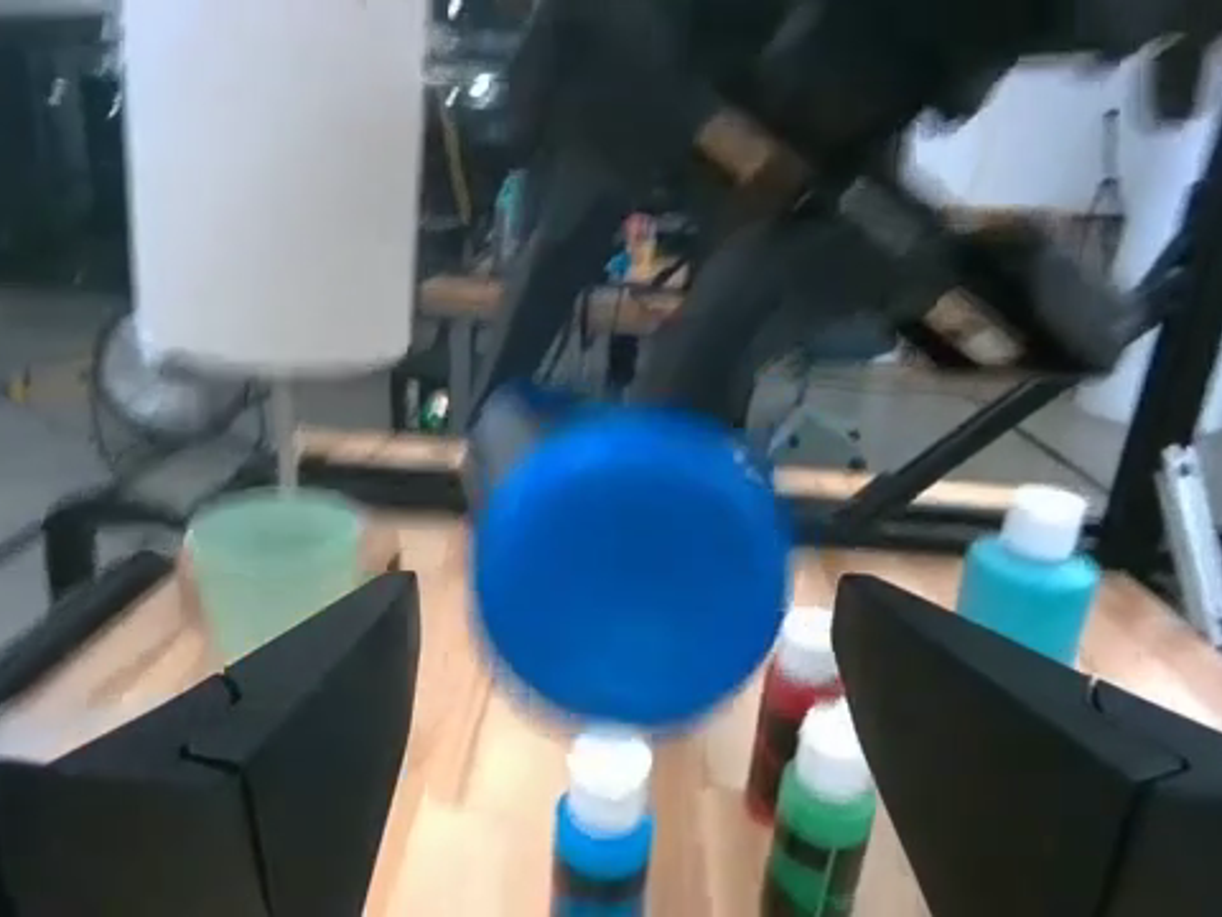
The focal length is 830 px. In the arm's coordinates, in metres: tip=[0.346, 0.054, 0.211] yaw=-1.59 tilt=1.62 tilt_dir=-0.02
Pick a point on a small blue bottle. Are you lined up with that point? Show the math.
Small blue bottle: at (1024, 576)
Where the gripper would land, going straight down: below the image
Gap right in the image ~ 0.176 m
Gap up in the image ~ 0.208 m
Image right, in the arm's axes = (cos(yaw), sin(yaw)) = (cos(-1.59), sin(-1.59)) = (-0.019, -1.000)
Image up, in the arm's axes = (-sin(yaw), cos(yaw)) = (1.000, -0.019)
Move = gap right * image right + gap up * image up = 0.176 * (-0.019, -1.000) + 0.208 * (1.000, -0.019) = (0.205, -0.180) m
Goal = tip + move = (0.346, 0.054) + (0.205, -0.180) = (0.551, -0.126) m
Length of the move = sqrt(0.205**2 + (-0.180)**2) = 0.273 m
Lined up (within 0.02 m)? 0.273 >= 0.02, so no
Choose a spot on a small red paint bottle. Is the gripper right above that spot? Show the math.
Small red paint bottle: at (800, 683)
Where the gripper would land, going straight down: below the image
Gap right in the image ~ 0.092 m
Gap up in the image ~ 0.215 m
Image right, in the arm's axes = (cos(yaw), sin(yaw)) = (cos(-1.59), sin(-1.59)) = (-0.019, -1.000)
Image up, in the arm's axes = (-sin(yaw), cos(yaw)) = (1.000, -0.019)
Move = gap right * image right + gap up * image up = 0.092 * (-0.019, -1.000) + 0.215 * (1.000, -0.019) = (0.213, -0.096) m
Goal = tip + move = (0.346, 0.054) + (0.213, -0.096) = (0.559, -0.042) m
Length of the move = sqrt(0.213**2 + (-0.096)**2) = 0.234 m
Lined up (within 0.02 m)? 0.234 >= 0.02, so no
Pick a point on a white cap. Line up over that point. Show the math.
White cap: at (1042, 523)
Where the gripper would land, going straight down: below the image
Gap right in the image ~ 0.185 m
Gap up in the image ~ 0.219 m
Image right, in the arm's axes = (cos(yaw), sin(yaw)) = (cos(-1.59), sin(-1.59)) = (-0.019, -1.000)
Image up, in the arm's axes = (-sin(yaw), cos(yaw)) = (1.000, -0.019)
Move = gap right * image right + gap up * image up = 0.185 * (-0.019, -1.000) + 0.219 * (1.000, -0.019) = (0.215, -0.189) m
Goal = tip + move = (0.346, 0.054) + (0.215, -0.189) = (0.561, -0.135) m
Length of the move = sqrt(0.215**2 + (-0.189)**2) = 0.286 m
Lined up before the move (within 0.02 m)? 0.286 >= 0.02, so no
